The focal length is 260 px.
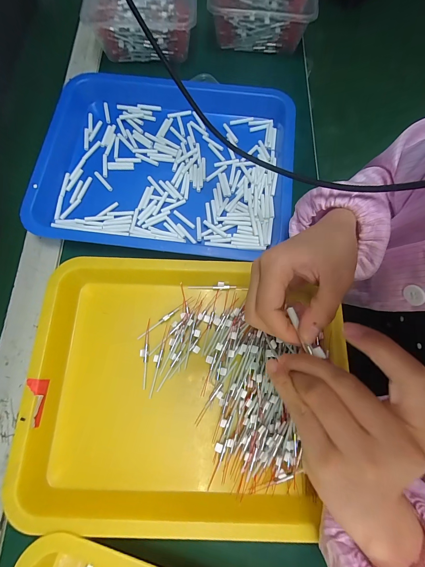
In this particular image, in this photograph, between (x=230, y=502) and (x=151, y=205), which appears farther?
(x=151, y=205)

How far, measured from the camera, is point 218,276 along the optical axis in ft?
1.036

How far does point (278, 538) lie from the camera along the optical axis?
234mm

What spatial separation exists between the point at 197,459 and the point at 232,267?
211 mm

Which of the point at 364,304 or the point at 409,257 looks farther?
the point at 364,304

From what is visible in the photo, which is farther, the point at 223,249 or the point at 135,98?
the point at 135,98

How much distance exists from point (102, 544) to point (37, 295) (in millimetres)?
264

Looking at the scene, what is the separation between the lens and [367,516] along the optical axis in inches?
6.37

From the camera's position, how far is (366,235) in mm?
232

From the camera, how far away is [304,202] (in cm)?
27.3

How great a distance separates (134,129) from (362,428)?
17.33 inches

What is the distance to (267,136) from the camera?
387 mm

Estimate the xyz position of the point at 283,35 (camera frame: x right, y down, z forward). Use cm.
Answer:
(11.6, -40.2, 42.5)

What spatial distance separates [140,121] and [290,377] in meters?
0.407

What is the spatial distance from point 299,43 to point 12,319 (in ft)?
1.962

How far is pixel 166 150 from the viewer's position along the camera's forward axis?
1.245 feet

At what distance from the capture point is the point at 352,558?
181 mm

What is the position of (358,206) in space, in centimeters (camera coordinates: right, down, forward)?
(12.8, -6.8, 23.0)

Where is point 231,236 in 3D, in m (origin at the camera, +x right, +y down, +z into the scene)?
(0.025, -0.062, 0.343)

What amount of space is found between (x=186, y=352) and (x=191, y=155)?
0.273 meters

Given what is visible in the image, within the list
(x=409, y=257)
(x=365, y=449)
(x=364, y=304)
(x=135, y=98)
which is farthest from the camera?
(x=135, y=98)

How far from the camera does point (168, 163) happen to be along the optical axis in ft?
1.232

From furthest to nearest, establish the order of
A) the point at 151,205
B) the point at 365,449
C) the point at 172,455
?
the point at 151,205 → the point at 172,455 → the point at 365,449
